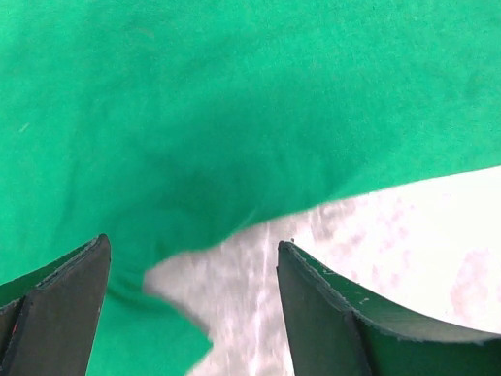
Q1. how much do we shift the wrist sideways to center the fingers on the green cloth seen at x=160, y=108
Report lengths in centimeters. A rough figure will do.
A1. Best guess: 2 cm left.

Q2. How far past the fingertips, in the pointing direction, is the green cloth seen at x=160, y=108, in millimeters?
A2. Roughly 87 mm ahead of the tips.

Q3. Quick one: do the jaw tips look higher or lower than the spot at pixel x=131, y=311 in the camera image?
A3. In the camera image, the jaw tips appear higher than the spot at pixel x=131, y=311.

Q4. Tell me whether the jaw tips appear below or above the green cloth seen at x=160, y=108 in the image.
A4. In the image, the jaw tips are below the green cloth seen at x=160, y=108.

